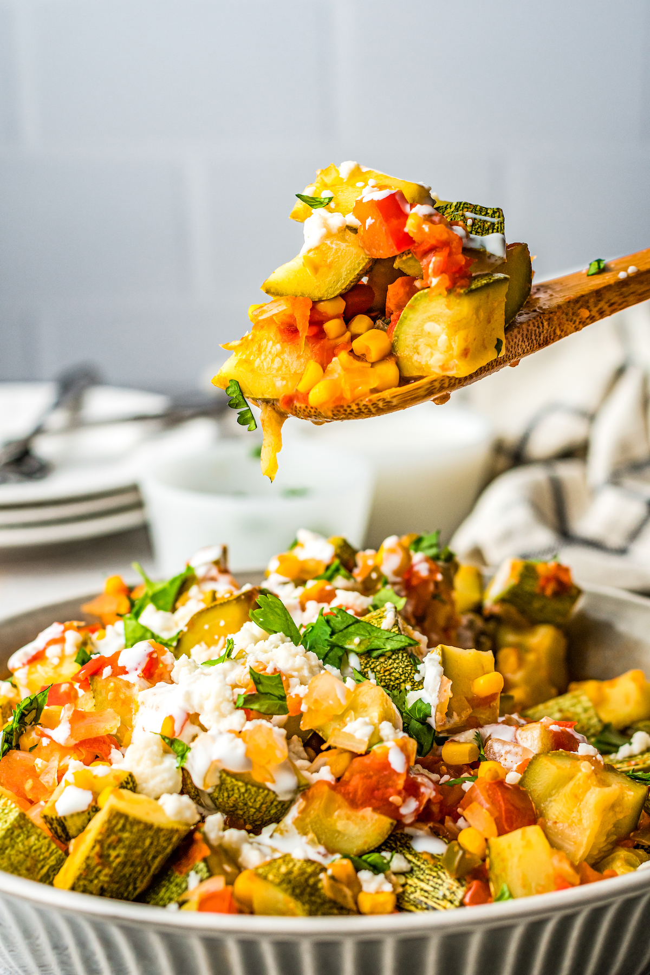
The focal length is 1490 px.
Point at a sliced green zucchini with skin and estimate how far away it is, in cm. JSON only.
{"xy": [121, 847], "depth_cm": 35.5}
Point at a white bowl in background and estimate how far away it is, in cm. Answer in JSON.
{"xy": [252, 500], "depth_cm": 61.8}
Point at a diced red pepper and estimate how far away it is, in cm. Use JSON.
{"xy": [383, 223], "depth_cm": 41.1}
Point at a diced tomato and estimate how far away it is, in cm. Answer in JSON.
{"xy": [502, 804], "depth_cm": 38.1}
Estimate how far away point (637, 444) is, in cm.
73.1
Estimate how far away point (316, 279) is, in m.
0.416
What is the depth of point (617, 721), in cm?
48.4
